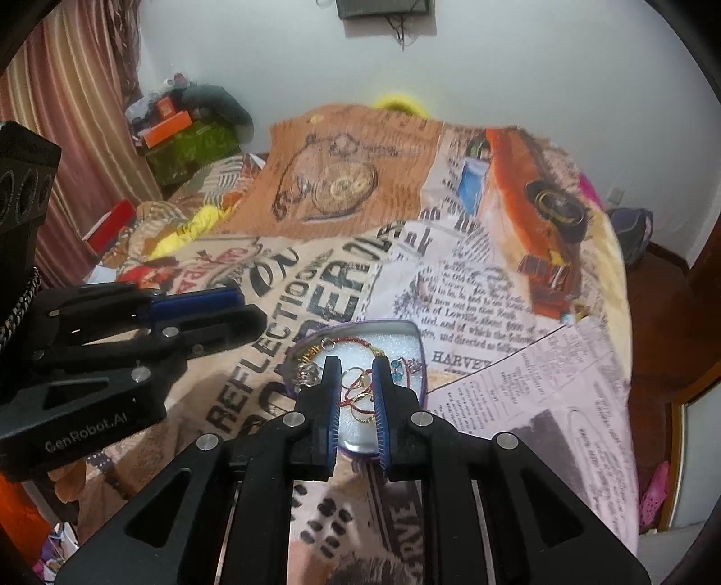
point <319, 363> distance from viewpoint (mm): 194
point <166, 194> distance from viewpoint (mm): 1419
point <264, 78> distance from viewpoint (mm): 1098
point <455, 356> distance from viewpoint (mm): 202
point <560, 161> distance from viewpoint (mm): 426
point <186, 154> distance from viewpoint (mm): 1155
